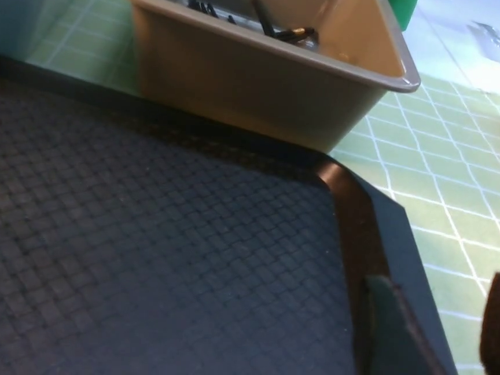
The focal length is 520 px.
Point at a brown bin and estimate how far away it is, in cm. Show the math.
Pixel: (246, 73)
Endpoints: (137, 55), (410, 55)
Apparent size = 410 - 137 = 273 px
True size ~ 20.6 cm
Depth = focal length * true size / apparent size = 520 * 20.6 / 273 = 39.2 cm
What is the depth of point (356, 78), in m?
0.354
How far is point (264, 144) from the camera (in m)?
0.395
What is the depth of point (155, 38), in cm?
36.1
